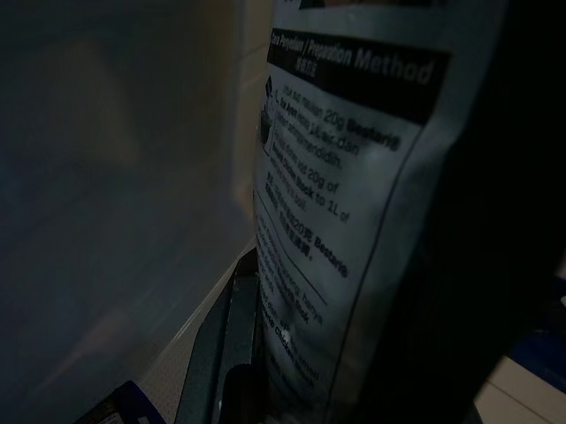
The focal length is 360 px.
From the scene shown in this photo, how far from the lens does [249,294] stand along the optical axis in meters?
0.08

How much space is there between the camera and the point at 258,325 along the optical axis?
7.2 cm

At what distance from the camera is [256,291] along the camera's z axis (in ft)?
0.26

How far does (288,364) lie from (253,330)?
0.01 meters

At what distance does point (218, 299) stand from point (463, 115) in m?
0.06

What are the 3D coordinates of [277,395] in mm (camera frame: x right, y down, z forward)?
(-1, 35, 67)

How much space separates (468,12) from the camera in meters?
0.04

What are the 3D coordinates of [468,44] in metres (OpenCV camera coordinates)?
(0.021, -0.019, 0.040)

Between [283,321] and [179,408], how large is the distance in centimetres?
2.4

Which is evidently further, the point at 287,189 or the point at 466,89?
the point at 287,189

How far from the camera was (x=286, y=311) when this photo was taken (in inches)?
2.39

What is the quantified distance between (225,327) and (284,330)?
1.6cm

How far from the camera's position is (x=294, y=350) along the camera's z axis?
0.199 feet

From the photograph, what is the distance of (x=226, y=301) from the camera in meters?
0.08

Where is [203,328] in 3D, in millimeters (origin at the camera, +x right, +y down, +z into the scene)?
(-17, 24, 73)

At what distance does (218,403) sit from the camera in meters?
0.06

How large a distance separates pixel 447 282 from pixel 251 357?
40 mm

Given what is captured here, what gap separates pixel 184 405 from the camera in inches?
2.43

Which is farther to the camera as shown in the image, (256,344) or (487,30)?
(256,344)
